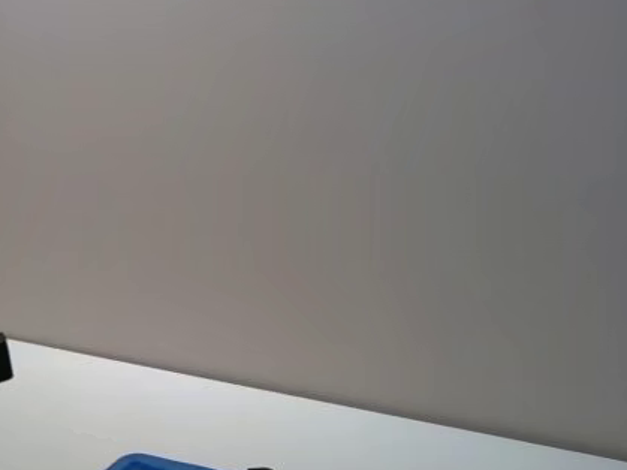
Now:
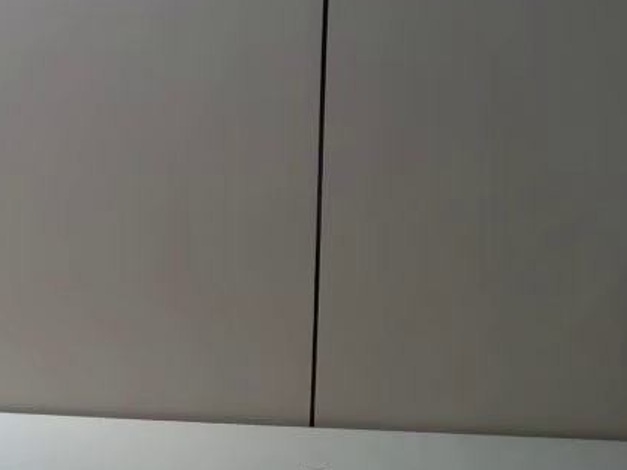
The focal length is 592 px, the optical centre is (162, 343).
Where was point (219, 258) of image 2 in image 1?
[569, 237]
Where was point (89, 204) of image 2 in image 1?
[398, 165]
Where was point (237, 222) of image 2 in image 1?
[607, 190]
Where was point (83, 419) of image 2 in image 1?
[355, 411]
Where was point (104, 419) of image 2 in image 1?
[380, 415]
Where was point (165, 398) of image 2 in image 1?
[460, 402]
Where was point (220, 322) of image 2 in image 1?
[556, 319]
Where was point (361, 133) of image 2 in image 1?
out of view
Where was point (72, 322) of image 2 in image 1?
[357, 301]
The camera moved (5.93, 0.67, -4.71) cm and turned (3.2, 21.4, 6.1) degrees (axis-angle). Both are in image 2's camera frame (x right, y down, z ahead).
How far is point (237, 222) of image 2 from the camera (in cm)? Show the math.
In image 1: (607, 190)
Lens distortion: too large to triangulate
Depth by eye: about 54.4 cm
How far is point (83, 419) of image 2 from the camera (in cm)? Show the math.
In image 1: (355, 411)
Lens distortion: small
With the camera's turn undone = (355, 411) rotated by (-3.2, -21.4, -6.1) degrees = (136, 432)
Shift in x = 136 - 83 = 53 px
Pixels from centre = 136 - 162 = -26 px
Depth = (focal length * move right - pixels from centre * move ahead) / shift = (592 * 5.93 - (-26) * (-4.71)) / 53 = (3510.56 - 122.46) / 53 = 3388.1 / 53 = 63.9 cm
